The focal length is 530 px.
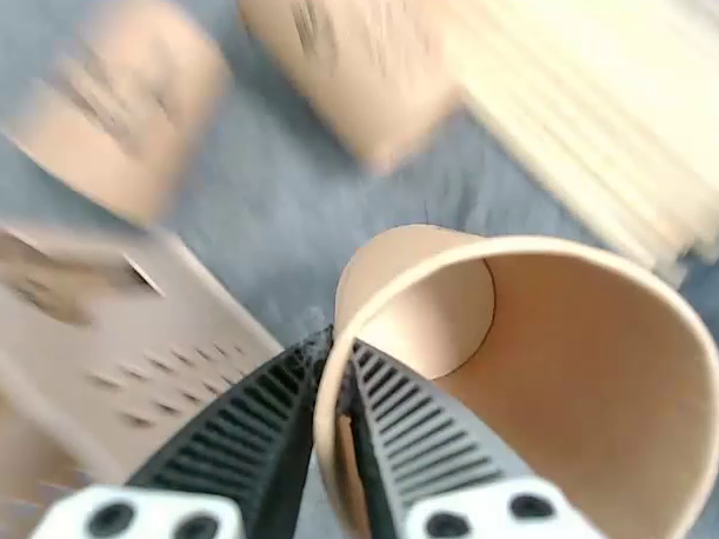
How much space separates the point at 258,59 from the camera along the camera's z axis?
0.908 ft

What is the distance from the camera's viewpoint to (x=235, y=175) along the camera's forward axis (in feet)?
0.909

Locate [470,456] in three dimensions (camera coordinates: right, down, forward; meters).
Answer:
(0.018, 0.031, 0.089)

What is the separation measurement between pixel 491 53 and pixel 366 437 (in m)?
0.214

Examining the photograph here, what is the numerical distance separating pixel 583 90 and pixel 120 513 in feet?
0.809

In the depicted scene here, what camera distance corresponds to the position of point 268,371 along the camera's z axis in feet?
0.386

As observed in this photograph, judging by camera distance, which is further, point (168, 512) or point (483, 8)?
point (483, 8)

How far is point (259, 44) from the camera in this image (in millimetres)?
278

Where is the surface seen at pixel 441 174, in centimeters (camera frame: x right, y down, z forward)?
(4.0, -4.6, 26.0)

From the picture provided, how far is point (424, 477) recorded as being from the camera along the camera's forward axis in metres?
0.086

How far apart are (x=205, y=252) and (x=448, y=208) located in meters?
0.128

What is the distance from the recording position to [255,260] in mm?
275

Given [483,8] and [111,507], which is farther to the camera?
[483,8]

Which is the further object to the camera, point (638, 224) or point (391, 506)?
point (638, 224)

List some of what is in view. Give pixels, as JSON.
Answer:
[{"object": "brown paper cup", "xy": [532, 373]}]

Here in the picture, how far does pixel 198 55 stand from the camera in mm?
260

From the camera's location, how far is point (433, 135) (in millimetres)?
260

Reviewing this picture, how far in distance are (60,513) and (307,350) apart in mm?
65
